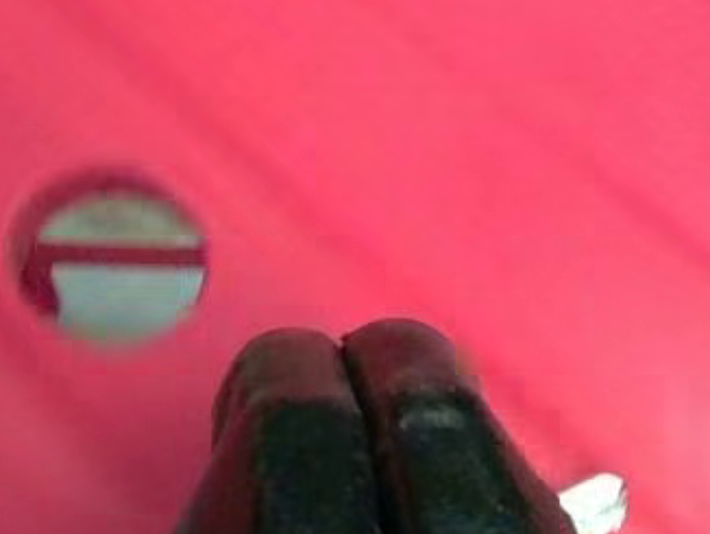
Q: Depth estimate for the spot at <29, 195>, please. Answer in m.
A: 0.127m
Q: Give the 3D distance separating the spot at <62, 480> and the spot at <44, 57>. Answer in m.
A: 0.069m
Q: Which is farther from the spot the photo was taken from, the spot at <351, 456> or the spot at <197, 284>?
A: the spot at <197, 284>
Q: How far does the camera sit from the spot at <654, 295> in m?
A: 0.132m
